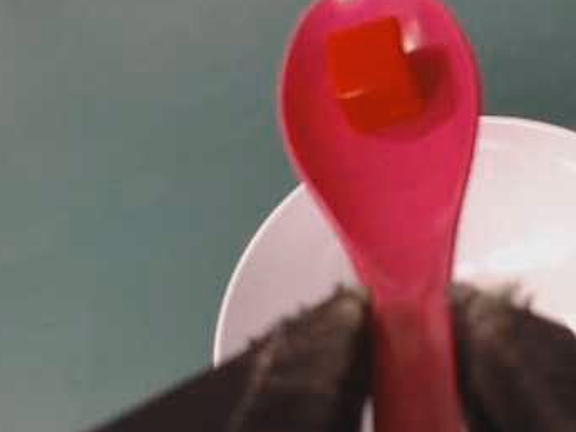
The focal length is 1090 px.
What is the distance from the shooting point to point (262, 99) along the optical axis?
0.454m

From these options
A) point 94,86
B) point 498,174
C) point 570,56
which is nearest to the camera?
point 498,174

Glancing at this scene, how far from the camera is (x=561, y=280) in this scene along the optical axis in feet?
1.159

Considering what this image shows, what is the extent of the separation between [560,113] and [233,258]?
13.7 cm

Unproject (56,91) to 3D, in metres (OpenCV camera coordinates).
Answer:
(-0.101, -0.054, 0.488)

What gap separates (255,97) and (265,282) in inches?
5.13

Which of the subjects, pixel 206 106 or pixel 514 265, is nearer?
pixel 514 265

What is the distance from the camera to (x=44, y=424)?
40.7 centimetres

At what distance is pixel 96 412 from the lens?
0.404 metres

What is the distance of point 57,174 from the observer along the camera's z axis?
464mm

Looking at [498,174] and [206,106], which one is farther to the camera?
[206,106]

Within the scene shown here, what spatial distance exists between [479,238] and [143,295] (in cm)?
13.7

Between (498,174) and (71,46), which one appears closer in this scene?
(498,174)

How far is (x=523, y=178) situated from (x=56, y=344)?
191 mm

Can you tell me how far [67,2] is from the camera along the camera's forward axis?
513 mm

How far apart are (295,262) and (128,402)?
0.096 meters

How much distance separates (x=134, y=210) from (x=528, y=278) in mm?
167

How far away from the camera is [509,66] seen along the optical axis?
429 mm

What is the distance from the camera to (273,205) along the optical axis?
427 mm

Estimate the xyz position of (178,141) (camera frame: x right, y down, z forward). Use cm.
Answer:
(-4.5, -3.1, 45.6)

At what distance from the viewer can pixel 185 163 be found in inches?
17.67

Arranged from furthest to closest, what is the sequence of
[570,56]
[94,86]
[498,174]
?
1. [94,86]
2. [570,56]
3. [498,174]

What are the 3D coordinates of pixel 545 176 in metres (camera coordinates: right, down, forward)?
(0.082, -0.013, 0.346)
